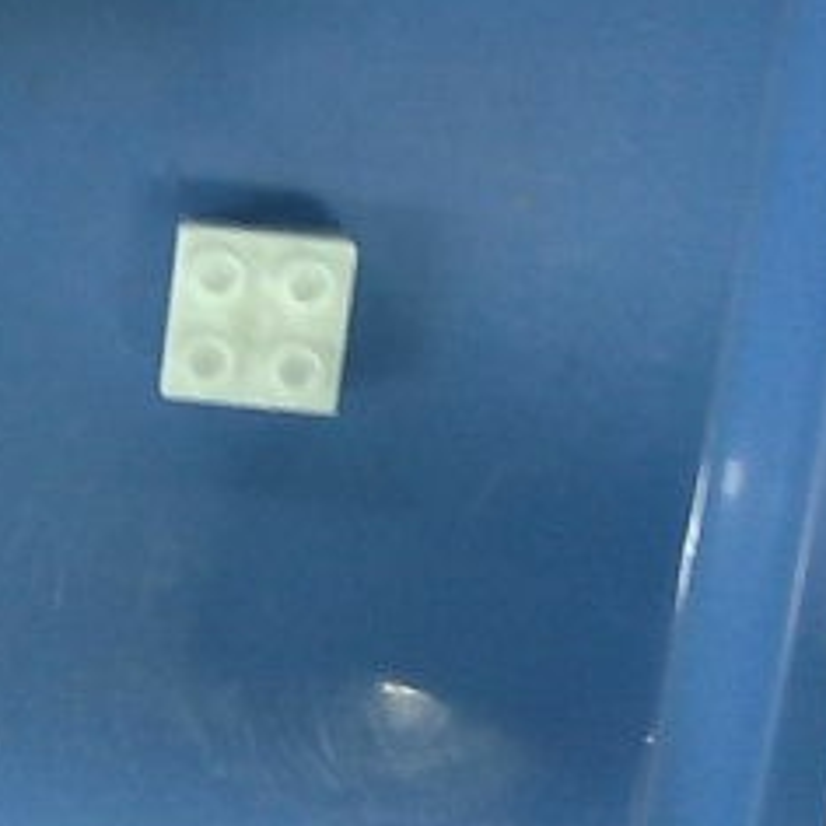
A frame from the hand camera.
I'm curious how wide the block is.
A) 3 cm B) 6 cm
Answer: A
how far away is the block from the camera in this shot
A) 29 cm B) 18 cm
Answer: A
